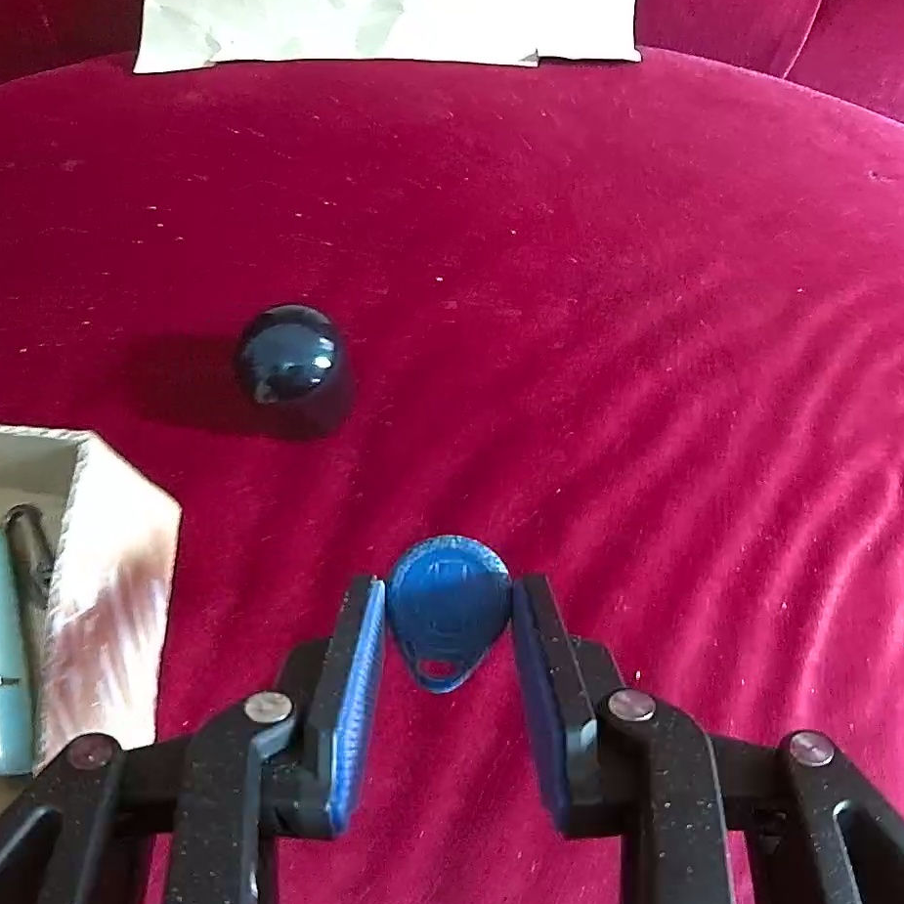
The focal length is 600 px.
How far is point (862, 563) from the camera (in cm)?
19.7
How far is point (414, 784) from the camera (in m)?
0.168
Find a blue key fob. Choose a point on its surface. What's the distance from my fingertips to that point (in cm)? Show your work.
Where the fingertips would meet: pixel (455, 601), depth ~ 12.9 cm
Blue key fob: pixel (447, 604), depth ~ 12.0 cm
Ahead = object depth - fingertip depth = 12.0 - 12.9 = -0.9 cm
Right of the fingertips ~ -0.2 cm
Down from the fingertips ~ -0.2 cm
Straight-line distance = sqrt(ahead**2 + right**2 + down**2) = sqrt((-0.9)**2 + (-0.2)**2 + (-0.2)**2) = 0.9 cm
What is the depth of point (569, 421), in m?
0.213
